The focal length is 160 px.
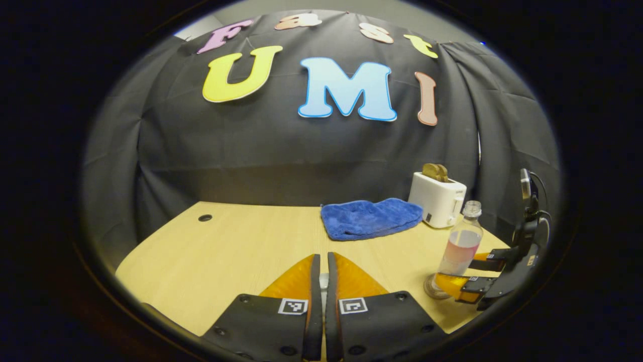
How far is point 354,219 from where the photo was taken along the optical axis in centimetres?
50.2

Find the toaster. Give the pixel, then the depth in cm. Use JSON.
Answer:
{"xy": [436, 198], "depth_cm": 43.2}

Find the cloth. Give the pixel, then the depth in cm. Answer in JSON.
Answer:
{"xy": [370, 218], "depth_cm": 50.4}

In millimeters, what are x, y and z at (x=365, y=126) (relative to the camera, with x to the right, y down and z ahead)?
(172, -262, 557)

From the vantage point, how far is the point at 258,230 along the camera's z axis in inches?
18.33

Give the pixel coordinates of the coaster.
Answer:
[432, 291]

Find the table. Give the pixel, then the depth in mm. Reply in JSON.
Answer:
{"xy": [226, 241], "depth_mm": 386}

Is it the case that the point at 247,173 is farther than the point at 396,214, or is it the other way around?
the point at 247,173

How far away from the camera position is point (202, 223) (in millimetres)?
462

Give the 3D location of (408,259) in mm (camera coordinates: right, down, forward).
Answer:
(223, 208, 324)

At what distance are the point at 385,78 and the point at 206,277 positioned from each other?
0.946 meters

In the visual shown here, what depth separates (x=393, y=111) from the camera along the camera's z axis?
0.532m

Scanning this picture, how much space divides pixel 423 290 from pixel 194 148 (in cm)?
91.7

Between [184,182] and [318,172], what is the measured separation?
0.654 m

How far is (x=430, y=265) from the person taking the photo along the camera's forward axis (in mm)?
283

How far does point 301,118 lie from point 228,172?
0.376m

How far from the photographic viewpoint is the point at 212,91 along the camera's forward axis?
0.424 m

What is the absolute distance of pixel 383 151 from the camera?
1.949 feet

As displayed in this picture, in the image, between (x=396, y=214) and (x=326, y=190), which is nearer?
(x=396, y=214)

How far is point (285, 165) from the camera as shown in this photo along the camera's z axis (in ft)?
1.917
